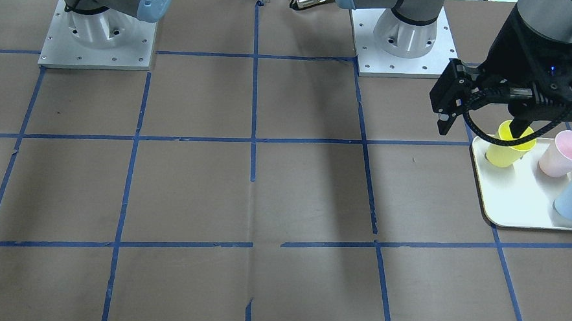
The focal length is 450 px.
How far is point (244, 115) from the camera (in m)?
1.000
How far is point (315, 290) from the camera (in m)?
0.812
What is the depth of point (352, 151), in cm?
96.9
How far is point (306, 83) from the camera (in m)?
1.053
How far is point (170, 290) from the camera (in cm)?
80.4
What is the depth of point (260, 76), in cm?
106.0
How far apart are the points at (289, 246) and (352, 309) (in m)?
0.160
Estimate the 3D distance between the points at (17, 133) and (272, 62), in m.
0.579
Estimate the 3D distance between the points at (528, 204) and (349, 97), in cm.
44.1
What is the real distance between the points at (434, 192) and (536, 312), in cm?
28.3
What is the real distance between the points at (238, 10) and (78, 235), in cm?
68.0
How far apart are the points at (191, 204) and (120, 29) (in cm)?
48.0
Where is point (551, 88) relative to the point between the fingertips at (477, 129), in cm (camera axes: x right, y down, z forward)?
-1.2, -1.6, -17.9
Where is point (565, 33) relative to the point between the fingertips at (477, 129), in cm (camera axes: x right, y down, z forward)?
0.3, -6.4, -17.3
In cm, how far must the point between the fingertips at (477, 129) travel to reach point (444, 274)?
37.6
